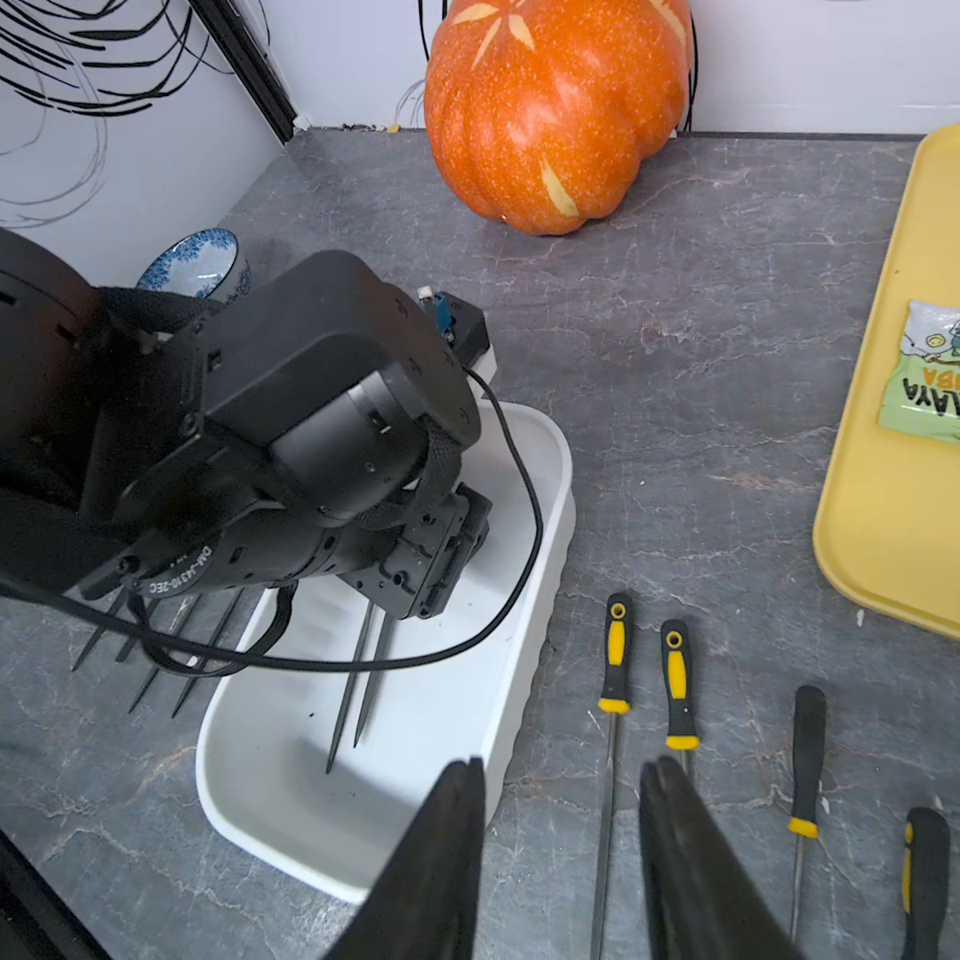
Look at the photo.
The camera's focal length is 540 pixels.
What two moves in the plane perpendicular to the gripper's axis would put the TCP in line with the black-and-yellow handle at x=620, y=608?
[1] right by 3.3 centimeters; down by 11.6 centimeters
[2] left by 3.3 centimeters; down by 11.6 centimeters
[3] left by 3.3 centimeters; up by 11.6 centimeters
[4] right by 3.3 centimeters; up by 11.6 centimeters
1
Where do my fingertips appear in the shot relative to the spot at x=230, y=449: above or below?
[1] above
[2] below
2
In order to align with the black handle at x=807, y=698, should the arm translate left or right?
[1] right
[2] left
1
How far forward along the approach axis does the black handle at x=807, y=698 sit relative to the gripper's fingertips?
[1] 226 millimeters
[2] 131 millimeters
2
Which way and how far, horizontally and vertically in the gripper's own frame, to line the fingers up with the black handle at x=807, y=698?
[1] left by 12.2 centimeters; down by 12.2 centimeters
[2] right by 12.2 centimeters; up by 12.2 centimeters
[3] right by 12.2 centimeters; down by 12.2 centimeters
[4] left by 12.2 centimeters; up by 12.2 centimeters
3
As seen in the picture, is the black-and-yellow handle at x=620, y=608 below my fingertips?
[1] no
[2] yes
1
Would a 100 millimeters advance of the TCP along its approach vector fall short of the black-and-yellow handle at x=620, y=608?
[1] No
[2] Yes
2
